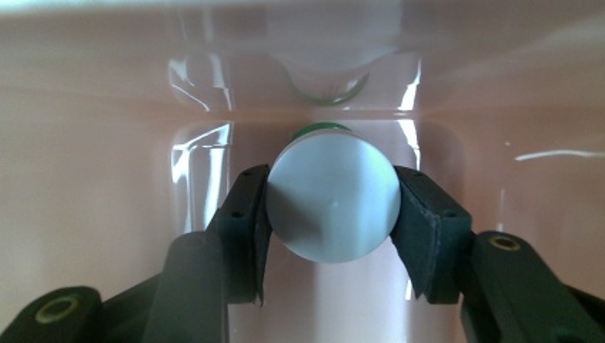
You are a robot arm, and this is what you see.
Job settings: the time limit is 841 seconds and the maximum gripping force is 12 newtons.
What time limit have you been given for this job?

841 seconds

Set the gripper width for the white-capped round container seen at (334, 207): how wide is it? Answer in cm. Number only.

3.7

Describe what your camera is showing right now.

Two dark gripper fingers are on either side of a round object with a pale top and a bit of green at its edge, above a shiny pinkish-tan surface.

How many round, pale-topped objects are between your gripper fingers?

One

